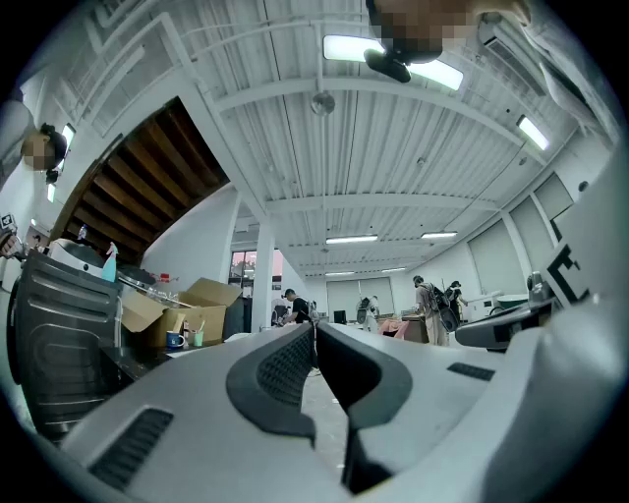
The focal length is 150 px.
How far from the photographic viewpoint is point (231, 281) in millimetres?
6187

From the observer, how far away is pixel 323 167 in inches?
74.70

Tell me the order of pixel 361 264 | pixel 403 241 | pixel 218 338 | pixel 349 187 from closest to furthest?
pixel 218 338 → pixel 349 187 → pixel 403 241 → pixel 361 264

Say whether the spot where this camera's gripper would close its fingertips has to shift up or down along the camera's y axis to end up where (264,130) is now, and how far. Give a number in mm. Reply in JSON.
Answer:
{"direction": "up", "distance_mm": 1416}

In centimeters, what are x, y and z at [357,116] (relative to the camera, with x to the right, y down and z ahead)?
(48.4, -146.5, 123.9)

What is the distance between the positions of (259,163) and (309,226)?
69.22 inches

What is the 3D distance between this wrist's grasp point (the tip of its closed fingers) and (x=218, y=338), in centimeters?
140.3

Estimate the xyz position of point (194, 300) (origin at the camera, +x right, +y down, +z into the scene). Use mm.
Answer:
(-1158, 478, 1190)

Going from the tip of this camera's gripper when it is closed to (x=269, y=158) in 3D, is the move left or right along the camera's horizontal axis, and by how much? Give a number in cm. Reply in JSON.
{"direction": "left", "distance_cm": 56.4}

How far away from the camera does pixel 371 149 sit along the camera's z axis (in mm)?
1627

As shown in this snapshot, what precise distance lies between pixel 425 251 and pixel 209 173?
6.461m

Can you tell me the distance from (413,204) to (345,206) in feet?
4.176

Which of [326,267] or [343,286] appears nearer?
[326,267]

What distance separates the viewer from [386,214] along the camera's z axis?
2.916m

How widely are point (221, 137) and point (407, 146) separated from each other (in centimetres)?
223.1

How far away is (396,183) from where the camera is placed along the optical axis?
2.144 metres

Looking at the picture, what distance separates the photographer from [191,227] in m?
1.758

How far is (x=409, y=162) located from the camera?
1.758 meters

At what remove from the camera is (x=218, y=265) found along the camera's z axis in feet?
4.909

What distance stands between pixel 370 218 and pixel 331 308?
421.9cm

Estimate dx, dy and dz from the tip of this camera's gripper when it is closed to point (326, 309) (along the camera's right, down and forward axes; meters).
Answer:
(0.572, 2.328, 5.662)

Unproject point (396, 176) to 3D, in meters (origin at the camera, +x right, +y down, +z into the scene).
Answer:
(1.327, -1.189, 2.015)

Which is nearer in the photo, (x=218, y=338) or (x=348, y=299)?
(x=218, y=338)

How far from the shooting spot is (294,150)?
1.643 m

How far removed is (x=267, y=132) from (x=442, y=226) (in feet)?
15.025

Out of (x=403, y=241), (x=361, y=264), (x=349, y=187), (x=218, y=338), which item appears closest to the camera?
(x=218, y=338)

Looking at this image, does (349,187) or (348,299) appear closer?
(349,187)
